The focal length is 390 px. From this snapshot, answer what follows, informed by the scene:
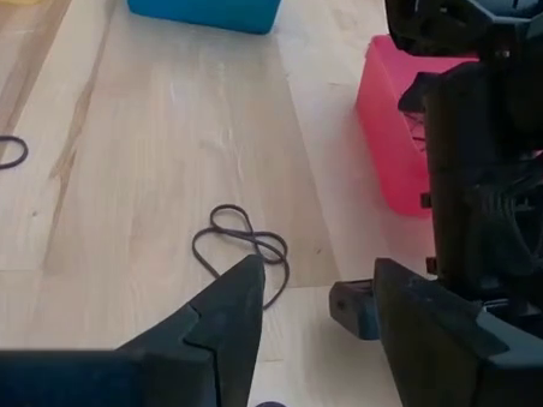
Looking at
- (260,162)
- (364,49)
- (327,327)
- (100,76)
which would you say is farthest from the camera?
(364,49)

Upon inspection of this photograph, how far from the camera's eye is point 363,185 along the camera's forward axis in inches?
13.30

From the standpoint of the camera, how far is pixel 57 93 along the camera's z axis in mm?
341

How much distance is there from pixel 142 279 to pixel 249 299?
18.4 centimetres

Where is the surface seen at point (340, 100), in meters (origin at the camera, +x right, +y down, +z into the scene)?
(0.075, -0.112, 0.417)

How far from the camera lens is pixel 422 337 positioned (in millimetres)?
75

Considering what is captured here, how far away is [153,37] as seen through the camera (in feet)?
1.401

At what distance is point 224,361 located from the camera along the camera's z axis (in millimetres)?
63

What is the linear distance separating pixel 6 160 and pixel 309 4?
0.455 metres

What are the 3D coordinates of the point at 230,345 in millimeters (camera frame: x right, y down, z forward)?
(-7, 24, 67)

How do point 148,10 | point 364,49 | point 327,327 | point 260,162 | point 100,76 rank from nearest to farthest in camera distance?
point 327,327, point 260,162, point 100,76, point 148,10, point 364,49

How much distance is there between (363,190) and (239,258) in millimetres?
130

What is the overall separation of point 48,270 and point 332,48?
1.324 feet

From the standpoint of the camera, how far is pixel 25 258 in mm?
240

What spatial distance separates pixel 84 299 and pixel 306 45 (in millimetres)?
388

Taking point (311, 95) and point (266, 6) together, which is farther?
point (266, 6)

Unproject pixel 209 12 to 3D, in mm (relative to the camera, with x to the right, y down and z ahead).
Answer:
(-71, -220, 449)

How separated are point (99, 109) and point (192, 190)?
118 mm

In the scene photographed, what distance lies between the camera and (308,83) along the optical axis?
426 mm

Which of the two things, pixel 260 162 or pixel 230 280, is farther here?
pixel 260 162

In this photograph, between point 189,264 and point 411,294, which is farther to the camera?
point 189,264

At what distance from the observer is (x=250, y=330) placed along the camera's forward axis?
0.085 m

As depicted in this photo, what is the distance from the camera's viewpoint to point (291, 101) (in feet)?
1.306
